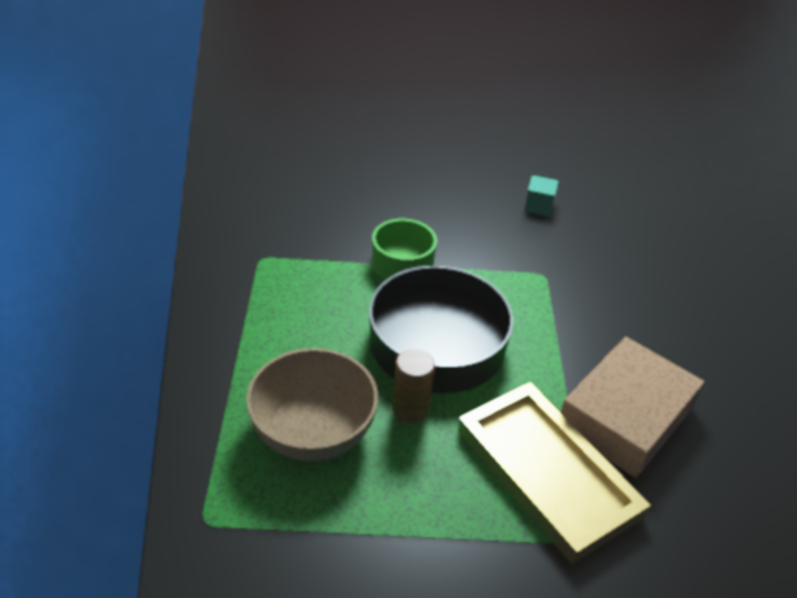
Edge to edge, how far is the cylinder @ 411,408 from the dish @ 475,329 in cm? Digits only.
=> 0.6
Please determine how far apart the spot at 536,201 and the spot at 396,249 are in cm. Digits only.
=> 16.1
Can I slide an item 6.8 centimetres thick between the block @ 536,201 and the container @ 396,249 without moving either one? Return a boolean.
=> true
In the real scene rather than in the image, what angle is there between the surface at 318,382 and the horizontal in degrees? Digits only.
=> 51
